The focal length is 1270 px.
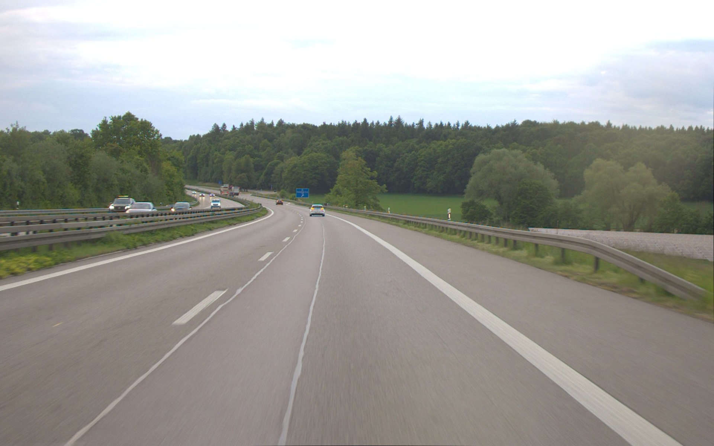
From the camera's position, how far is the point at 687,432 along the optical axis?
8484 mm

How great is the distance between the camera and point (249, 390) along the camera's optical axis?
10225mm

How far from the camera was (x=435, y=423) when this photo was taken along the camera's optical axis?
28.8ft

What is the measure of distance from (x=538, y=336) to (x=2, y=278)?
45.4 ft

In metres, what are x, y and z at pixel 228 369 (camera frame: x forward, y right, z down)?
(11.49, -1.14, 1.35)

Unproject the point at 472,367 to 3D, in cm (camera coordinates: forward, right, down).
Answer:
(1180, 109, 137)

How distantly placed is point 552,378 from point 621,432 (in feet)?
8.73

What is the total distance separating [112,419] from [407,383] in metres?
2.80

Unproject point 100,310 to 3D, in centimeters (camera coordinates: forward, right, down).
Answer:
(1754, -349, 126)

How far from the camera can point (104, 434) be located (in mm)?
8332

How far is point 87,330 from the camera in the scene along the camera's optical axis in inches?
587

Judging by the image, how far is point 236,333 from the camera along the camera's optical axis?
48.4ft

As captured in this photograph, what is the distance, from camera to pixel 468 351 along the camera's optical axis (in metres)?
13.0

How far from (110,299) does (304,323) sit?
449 cm

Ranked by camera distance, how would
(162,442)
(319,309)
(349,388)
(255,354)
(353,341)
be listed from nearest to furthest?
(162,442) < (349,388) < (255,354) < (353,341) < (319,309)

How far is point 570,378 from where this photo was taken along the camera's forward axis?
11.1 m

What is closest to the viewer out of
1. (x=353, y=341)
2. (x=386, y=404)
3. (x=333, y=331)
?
(x=386, y=404)

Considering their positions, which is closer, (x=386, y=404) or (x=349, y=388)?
(x=386, y=404)

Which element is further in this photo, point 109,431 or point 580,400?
point 580,400

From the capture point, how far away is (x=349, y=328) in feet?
50.2

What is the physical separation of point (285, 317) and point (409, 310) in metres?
2.13

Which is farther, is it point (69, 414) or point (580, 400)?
point (580, 400)

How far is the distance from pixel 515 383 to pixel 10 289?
13.1 meters
